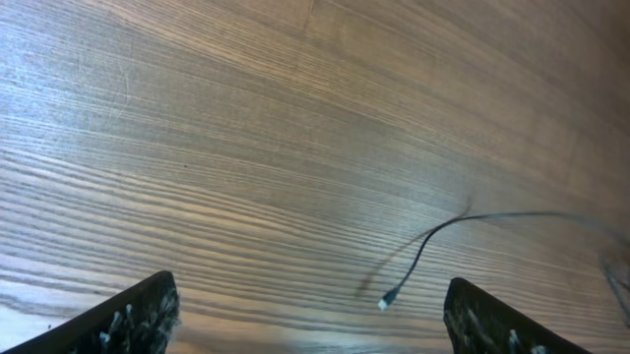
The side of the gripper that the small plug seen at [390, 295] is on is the right.
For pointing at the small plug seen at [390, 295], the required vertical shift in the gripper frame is down.
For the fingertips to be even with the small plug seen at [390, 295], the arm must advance 208 millimetres.
